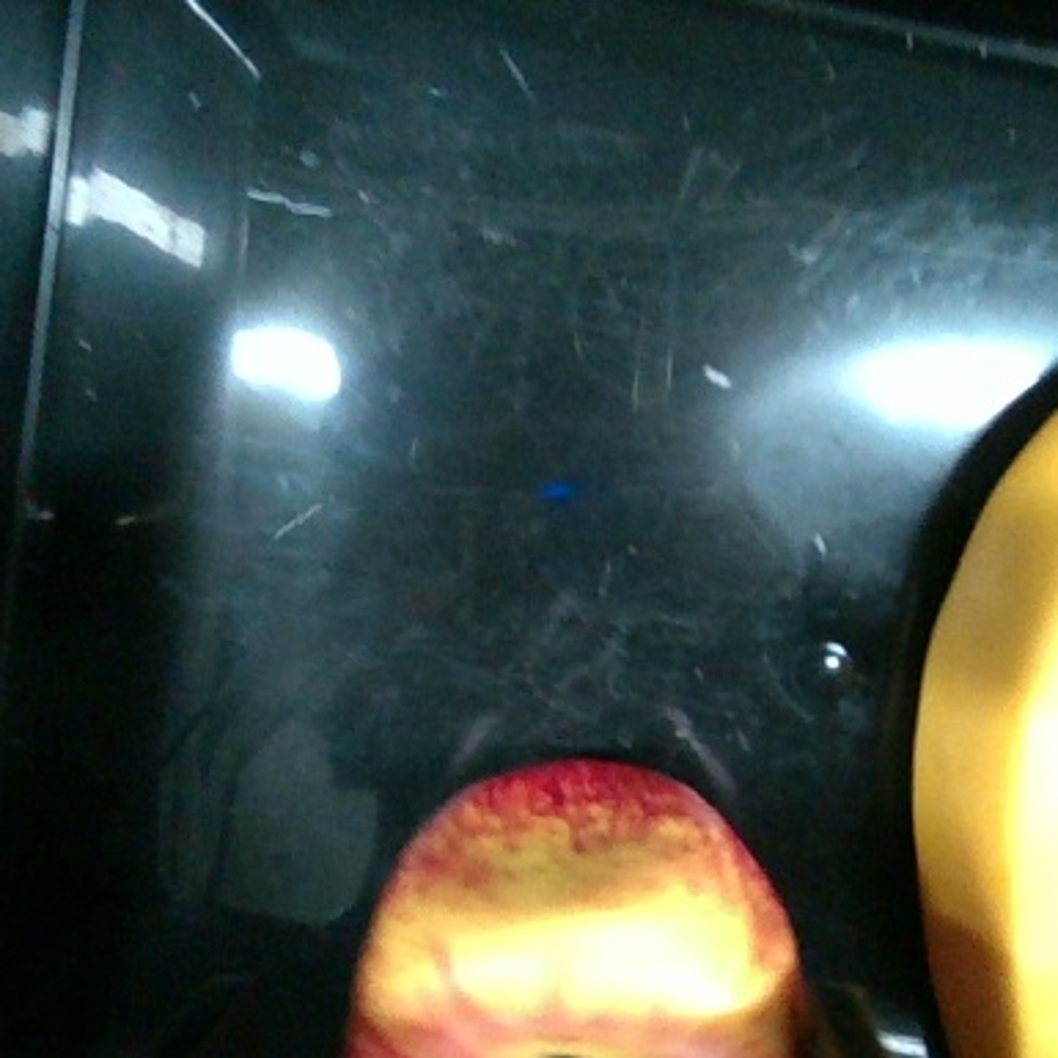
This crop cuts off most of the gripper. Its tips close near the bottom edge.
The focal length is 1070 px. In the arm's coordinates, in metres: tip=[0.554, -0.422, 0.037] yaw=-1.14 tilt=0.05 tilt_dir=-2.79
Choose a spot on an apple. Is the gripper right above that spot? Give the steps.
Apple: pixel (572, 1045)
Spot straight below the gripper: (530, 1054)
Offset right in the picture ≈ 0.008 m
Offset up in the picture ≈ 0.017 m
Picture right, in the arm's axes = (cos(yaw), sin(yaw)) = (cos(-1.14), sin(-1.14)) = (0.418, -0.909)
Picture up, in the arm's axes = (-sin(yaw), cos(yaw)) = (0.909, 0.418)
Move = offset right × picture right + offset up × picture up = 0.008 × (0.418, -0.909) + 0.017 × (0.909, 0.418) = (0.019, 0.000) m
Goal = tip + move = (0.554, -0.422) + (0.019, 0.000) = (0.573, -0.422) m
Length of the move = √(0.019² + 0.000²) = 0.019 m
Lined up (within 0.02 m)? 0.019 < 0.02, so yes
